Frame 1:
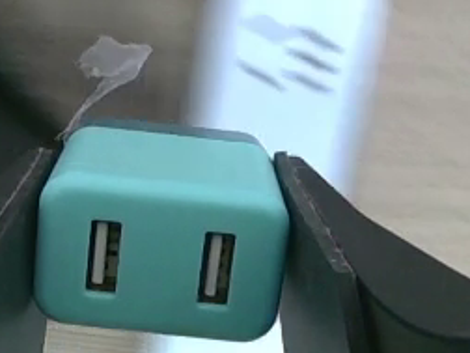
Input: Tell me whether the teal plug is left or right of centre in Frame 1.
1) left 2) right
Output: 1
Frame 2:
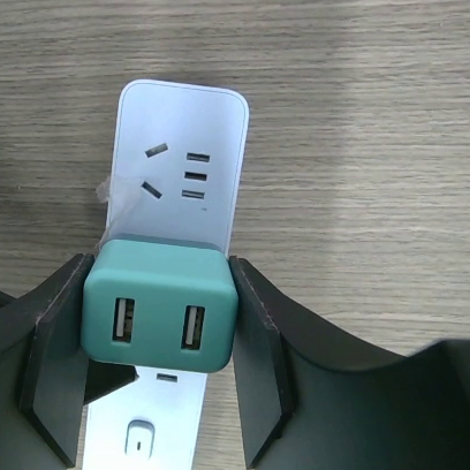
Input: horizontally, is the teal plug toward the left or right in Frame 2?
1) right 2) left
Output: 2
